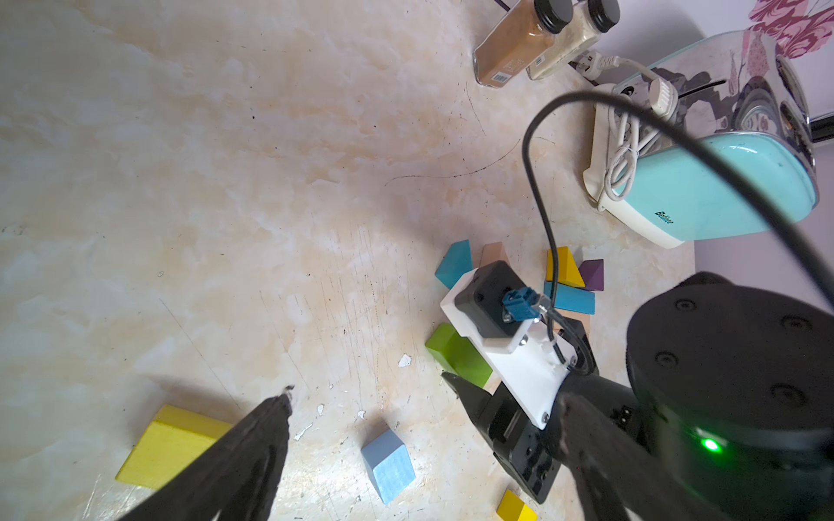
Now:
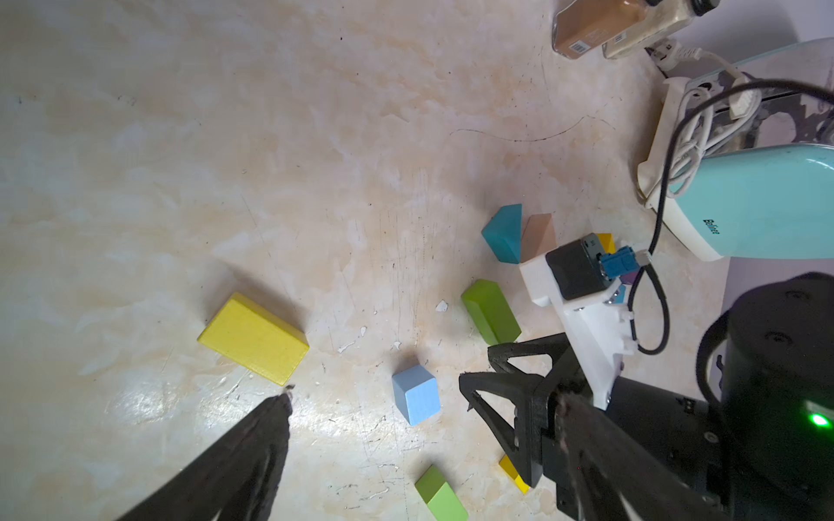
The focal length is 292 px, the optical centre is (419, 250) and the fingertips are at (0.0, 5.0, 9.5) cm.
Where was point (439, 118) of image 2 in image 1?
[371, 172]
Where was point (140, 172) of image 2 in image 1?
[36, 302]
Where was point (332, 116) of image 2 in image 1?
[254, 195]
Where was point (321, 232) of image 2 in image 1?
[257, 317]
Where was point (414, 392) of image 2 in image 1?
[383, 466]
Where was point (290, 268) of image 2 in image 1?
[227, 363]
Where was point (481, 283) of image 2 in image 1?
[444, 326]
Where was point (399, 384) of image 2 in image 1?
[368, 458]
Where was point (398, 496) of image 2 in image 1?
out of view
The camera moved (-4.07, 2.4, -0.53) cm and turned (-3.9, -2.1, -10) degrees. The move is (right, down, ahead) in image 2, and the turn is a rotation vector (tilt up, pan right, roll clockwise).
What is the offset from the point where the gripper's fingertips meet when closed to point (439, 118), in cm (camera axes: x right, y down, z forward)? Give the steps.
Match in image 1: (371, 172)
Lens distortion: small
Without the rotation = (371, 172) rotated by (3.9, 2.1, 10) degrees = (397, 144)
Parallax in x = 397 - 439 = -42 px
Pixels from centre = 397 - 419 = -22 px
Depth = (focal length * move right - pixels from centre * move ahead) / parallax = (292 * (-4.07) - (-22) * (-0.53)) / (-42) = (-1188.44 - 11.66) / (-42) = -1200.1 / (-42) = 28.6 cm
Right of the camera: about 2.0 cm
Down from the camera: about -12.1 cm
From the fingertips = (right, down, depth) - fingertips = (2.0, -12.1, 28.6) - (0.0, 5.0, 9.5) = (2.0, -17.1, 19.1) cm
Is that point where the fingertips would close? no
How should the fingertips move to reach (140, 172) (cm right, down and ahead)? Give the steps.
Match in image 1: (36, 302)
Lens distortion: small
Without the rotation = (36, 302) rotated by (3.9, 2.1, 10) degrees = (63, 217)
Parallax in x = 63 - 140 = -77 px
Pixels from centre = 63 - 419 = -356 px
Depth = (focal length * move right - pixels from centre * move ahead) / parallax = (292 * (-4.07) - (-356) * (-0.53)) / (-77) = (-1188.44 - 188.68) / (-77) = -1377.12 / (-77) = 17.9 cm
Right of the camera: about -17.2 cm
Down from the camera: about -4.5 cm
From the fingertips = (right, down, depth) - fingertips = (-17.2, -4.5, 17.9) - (0.0, 5.0, 9.5) = (-17.2, -9.5, 8.4) cm
Is that point where the fingertips would close? no
